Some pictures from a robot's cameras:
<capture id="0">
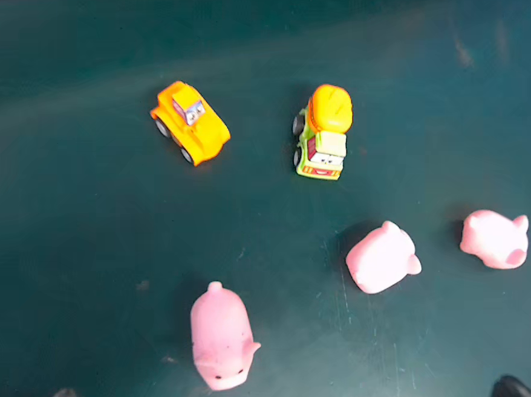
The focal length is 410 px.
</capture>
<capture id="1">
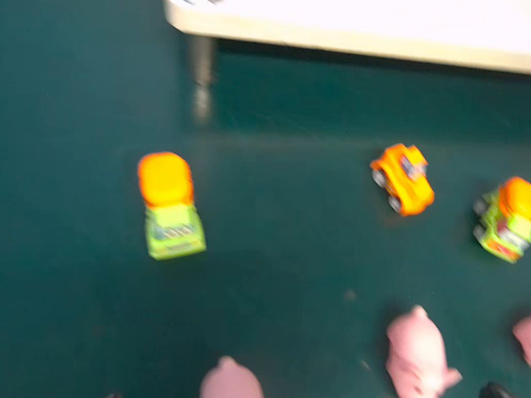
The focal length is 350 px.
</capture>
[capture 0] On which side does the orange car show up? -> left
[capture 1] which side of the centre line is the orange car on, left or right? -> right
